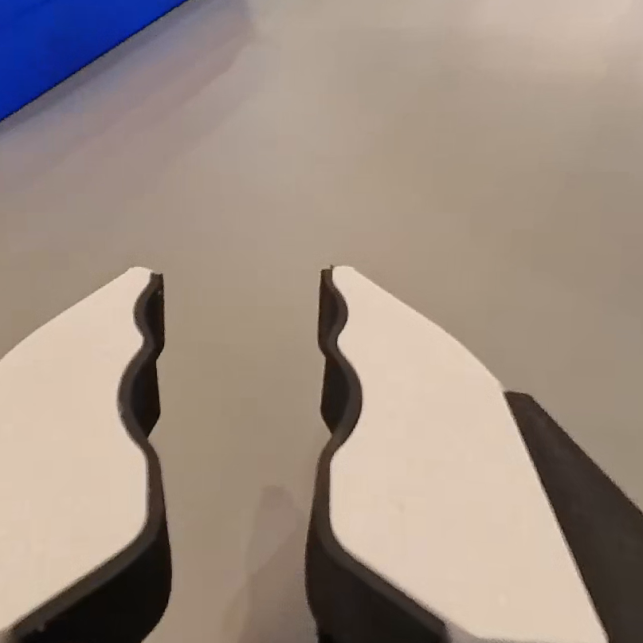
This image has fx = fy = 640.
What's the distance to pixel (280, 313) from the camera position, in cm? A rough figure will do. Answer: 23 centimeters.
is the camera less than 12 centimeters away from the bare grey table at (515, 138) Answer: Nope.
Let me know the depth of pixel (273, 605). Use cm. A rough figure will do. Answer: 16 centimeters.
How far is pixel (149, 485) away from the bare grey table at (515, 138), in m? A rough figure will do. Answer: 0.25 meters.
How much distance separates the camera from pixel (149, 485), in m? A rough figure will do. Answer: 0.08 meters.
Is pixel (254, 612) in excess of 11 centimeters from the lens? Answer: Yep.
